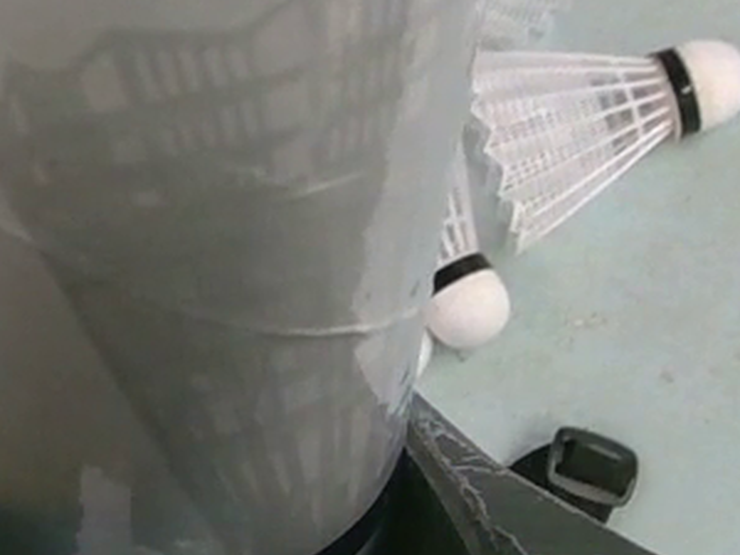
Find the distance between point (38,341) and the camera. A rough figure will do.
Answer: about 8 centimetres
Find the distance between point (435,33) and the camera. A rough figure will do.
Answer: about 8 centimetres
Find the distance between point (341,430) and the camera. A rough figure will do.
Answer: about 10 centimetres
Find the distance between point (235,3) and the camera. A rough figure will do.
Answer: about 7 centimetres
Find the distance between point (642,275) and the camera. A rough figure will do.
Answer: about 33 centimetres
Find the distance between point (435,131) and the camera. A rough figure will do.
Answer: about 8 centimetres
